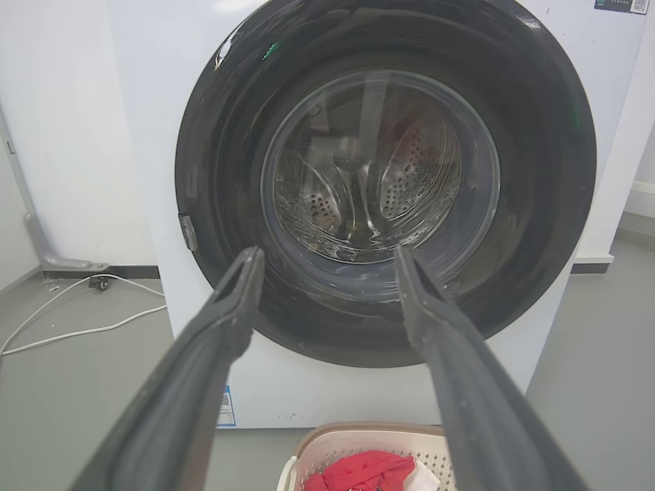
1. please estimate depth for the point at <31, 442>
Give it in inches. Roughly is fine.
Around 25 in.
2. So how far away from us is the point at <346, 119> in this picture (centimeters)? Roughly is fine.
Around 42 cm.
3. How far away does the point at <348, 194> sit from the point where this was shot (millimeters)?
Around 491 mm.
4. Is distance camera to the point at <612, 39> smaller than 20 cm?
No.
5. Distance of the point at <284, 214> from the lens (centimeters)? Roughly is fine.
Around 48 cm.
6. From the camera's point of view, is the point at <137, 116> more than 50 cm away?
No.
